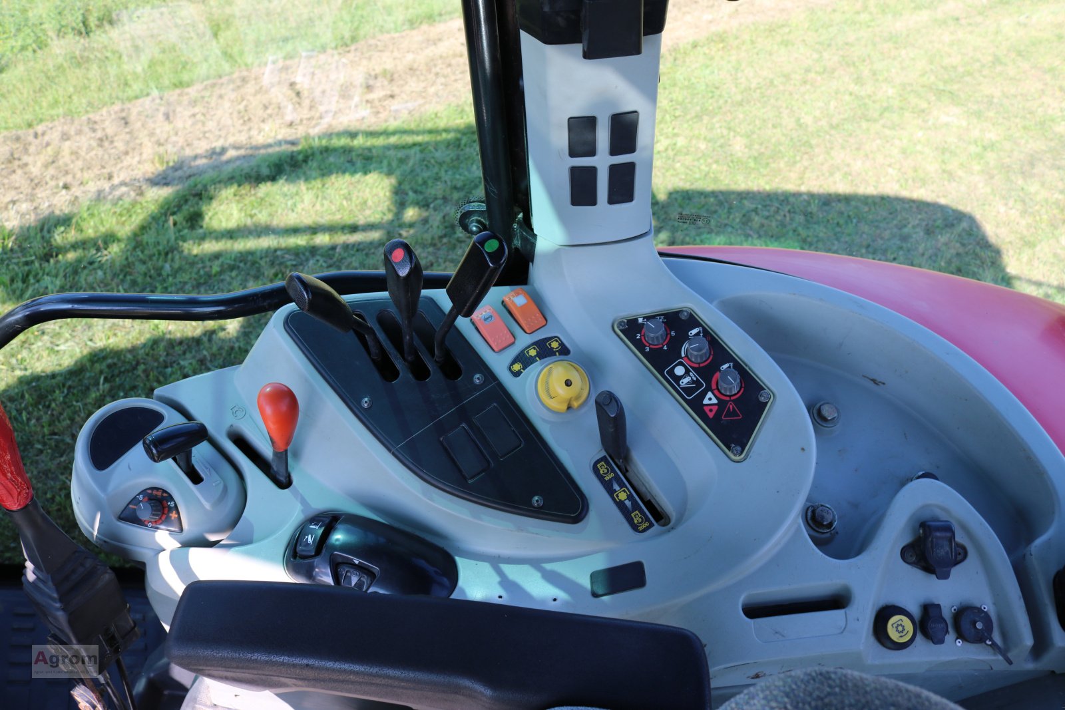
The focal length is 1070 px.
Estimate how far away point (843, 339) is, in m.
1.00
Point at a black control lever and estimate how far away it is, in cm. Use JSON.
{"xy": [471, 283], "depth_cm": 86.4}
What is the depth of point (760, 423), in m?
0.89
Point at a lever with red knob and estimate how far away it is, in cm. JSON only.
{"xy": [279, 427], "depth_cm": 85.3}
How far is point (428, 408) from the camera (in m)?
0.90
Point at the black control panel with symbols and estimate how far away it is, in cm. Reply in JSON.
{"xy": [701, 374], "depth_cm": 91.1}
